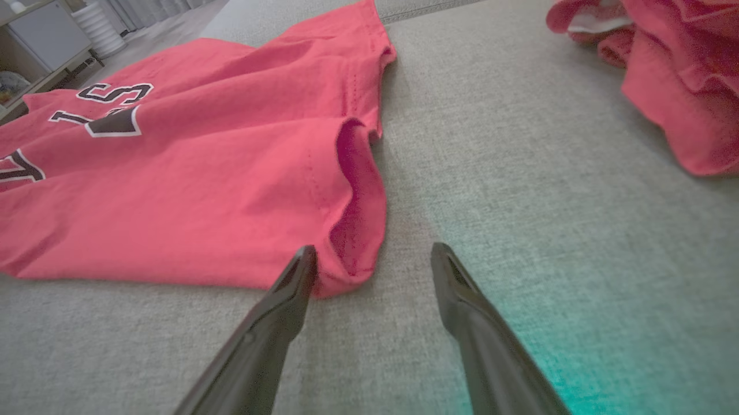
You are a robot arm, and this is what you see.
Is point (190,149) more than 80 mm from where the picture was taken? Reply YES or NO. YES
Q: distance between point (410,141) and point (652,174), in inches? About 3.7 in
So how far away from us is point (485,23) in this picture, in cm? About 21.1 cm
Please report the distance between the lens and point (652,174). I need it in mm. About 102 mm
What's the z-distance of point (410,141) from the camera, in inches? About 5.4 in
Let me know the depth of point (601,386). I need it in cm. About 7.2 cm
